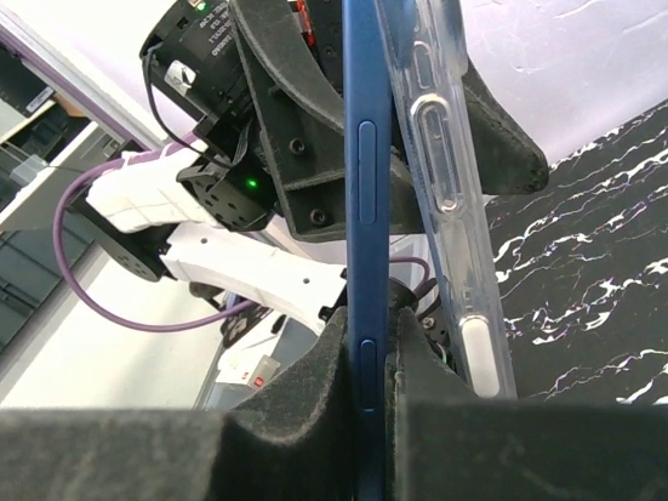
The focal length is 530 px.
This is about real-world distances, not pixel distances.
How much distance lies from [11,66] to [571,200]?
815 millimetres

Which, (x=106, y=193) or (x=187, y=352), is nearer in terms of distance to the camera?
(x=106, y=193)

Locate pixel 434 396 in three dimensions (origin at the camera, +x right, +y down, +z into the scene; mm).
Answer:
(16, 23, 82)

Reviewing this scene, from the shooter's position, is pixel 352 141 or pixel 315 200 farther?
pixel 315 200

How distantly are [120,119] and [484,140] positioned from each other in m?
0.681

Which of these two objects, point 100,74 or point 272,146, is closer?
point 272,146

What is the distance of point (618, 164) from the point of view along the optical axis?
22.18 inches

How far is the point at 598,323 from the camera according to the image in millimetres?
447

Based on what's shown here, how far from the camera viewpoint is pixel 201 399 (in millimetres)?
985

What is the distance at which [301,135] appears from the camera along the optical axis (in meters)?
0.216

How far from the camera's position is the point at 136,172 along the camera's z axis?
1.555 ft

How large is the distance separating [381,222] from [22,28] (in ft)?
2.596

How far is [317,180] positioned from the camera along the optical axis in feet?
0.705

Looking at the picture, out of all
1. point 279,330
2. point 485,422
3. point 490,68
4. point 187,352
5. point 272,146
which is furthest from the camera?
point 187,352

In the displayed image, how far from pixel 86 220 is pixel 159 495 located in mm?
555

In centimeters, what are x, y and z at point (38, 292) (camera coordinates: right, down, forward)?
(-119.3, 17.4, 230.3)

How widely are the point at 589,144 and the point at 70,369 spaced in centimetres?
203.8

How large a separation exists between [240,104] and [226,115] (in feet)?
0.041

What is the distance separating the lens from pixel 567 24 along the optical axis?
578 millimetres

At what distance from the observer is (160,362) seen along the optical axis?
2054 mm

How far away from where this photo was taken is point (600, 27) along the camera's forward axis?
57.2 centimetres

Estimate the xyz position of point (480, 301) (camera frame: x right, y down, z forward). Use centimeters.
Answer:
(2.7, 0.9, 9.4)

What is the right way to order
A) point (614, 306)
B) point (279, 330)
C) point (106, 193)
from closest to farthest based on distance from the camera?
point (614, 306)
point (106, 193)
point (279, 330)
